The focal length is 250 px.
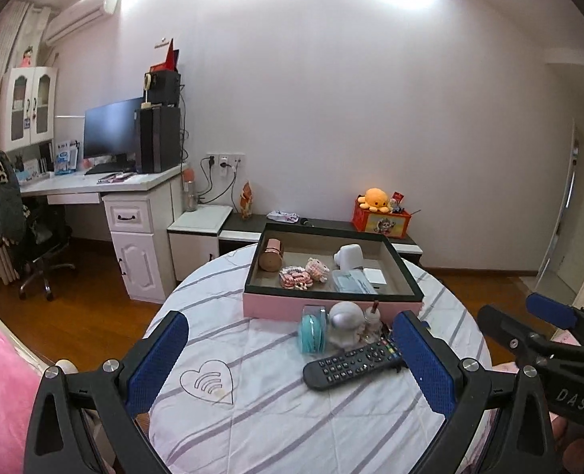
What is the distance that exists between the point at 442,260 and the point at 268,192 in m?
1.518

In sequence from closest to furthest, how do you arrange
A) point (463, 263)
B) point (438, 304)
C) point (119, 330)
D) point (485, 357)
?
point (485, 357) → point (438, 304) → point (119, 330) → point (463, 263)

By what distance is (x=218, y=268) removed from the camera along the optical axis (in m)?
0.463

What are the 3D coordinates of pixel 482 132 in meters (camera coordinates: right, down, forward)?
(1.471, -0.811, 1.353)

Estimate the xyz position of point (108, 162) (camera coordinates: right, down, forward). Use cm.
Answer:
(-129.8, -53.9, 133.9)

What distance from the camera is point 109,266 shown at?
1.529m

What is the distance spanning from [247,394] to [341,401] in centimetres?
11.0

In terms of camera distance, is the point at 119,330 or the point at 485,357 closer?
the point at 485,357

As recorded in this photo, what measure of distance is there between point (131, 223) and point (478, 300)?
2.443 metres

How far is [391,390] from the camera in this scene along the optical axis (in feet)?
0.817

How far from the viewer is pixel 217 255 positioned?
131.9 centimetres

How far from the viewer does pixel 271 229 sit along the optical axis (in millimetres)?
553

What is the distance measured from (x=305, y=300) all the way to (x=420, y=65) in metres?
1.731

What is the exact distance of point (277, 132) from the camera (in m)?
1.409

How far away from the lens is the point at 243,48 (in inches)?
45.87

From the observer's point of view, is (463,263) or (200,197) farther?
(463,263)

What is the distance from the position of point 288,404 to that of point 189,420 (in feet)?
0.370

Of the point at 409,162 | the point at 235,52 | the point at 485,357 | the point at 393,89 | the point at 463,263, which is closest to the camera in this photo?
the point at 485,357

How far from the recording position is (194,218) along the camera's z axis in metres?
1.381

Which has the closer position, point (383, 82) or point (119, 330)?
point (119, 330)

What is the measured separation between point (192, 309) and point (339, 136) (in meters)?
1.377

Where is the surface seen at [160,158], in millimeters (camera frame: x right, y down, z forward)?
(-702, -424, 1136)

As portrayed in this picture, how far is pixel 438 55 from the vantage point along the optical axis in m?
1.148
